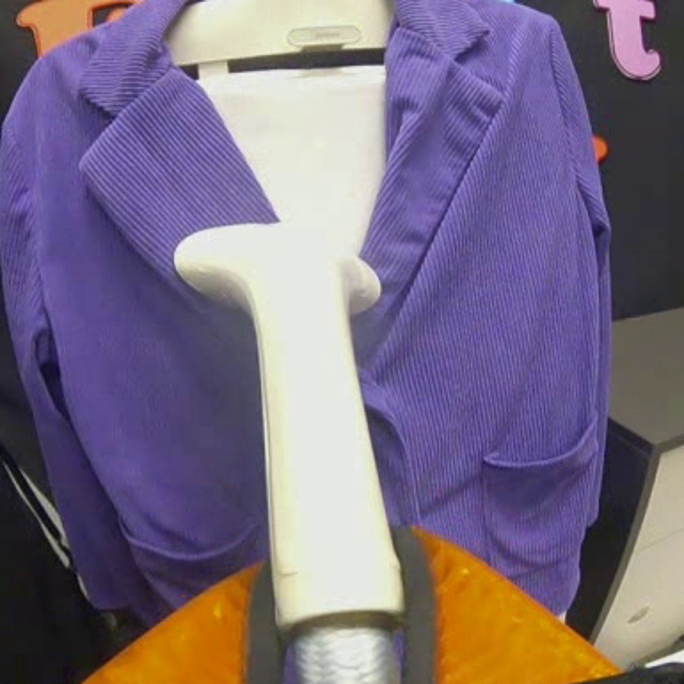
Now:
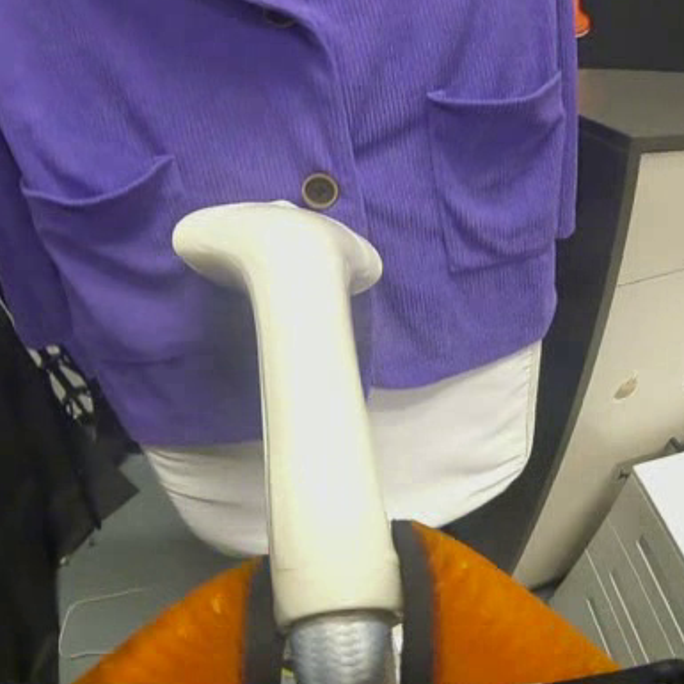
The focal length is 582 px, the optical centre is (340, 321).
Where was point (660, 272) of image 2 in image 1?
[671, 535]
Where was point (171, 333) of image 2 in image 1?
hidden
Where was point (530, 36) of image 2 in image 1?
[575, 382]
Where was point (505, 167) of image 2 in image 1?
[544, 503]
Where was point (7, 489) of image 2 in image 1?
[33, 679]
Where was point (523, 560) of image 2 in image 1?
out of view
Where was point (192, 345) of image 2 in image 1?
hidden
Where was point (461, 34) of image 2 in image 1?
[515, 392]
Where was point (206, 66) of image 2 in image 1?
hidden
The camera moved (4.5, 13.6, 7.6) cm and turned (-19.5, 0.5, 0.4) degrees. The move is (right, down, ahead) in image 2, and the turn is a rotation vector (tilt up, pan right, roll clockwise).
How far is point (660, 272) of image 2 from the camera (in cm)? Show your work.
Match in image 1: (671, 535)
Lens distortion: too large to triangulate
Depth by eye: about 53.4 cm
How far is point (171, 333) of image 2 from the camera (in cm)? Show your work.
Match in image 1: hidden, so can't triangulate
Depth by eye: about 40.1 cm
